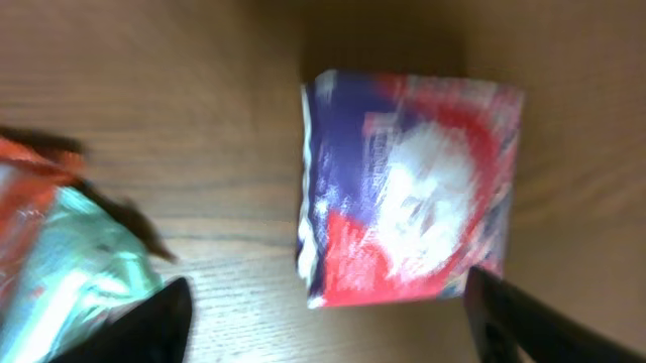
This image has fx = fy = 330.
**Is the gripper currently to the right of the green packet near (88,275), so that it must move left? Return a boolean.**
true

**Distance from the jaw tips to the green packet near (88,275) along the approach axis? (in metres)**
0.057

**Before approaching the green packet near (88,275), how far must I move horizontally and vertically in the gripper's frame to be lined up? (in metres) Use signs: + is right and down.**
-0.118, 0.042

